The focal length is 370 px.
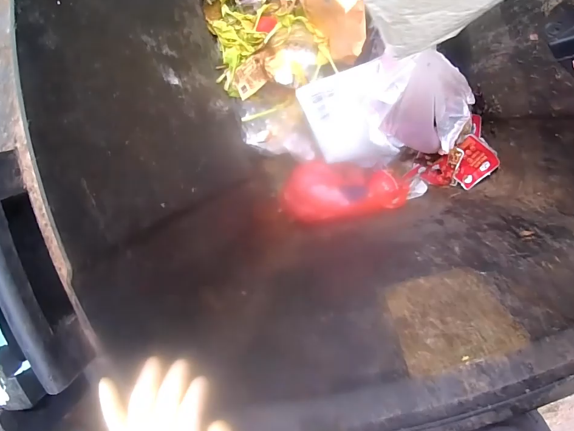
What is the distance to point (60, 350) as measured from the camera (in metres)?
0.242

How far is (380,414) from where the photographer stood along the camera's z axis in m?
0.291

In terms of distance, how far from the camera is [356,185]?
0.931m

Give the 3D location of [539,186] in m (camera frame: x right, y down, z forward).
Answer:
(0.549, -0.078, 0.685)

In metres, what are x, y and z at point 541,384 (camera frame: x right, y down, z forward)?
(0.226, 0.150, 0.254)

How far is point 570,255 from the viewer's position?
16.20 inches

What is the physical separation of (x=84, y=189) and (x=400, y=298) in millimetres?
385

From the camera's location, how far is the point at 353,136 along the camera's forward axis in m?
0.820

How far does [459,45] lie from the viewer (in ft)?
2.716

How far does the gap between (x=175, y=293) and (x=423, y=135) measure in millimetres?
634

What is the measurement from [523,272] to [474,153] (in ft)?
1.755

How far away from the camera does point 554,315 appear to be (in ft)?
1.032

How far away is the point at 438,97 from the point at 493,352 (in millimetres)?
526

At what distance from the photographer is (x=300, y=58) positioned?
83.3 cm

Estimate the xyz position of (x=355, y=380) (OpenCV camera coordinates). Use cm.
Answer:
(6.4, 16.0, 33.4)

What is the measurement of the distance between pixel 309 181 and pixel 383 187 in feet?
0.664

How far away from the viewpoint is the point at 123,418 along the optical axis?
0.277 m
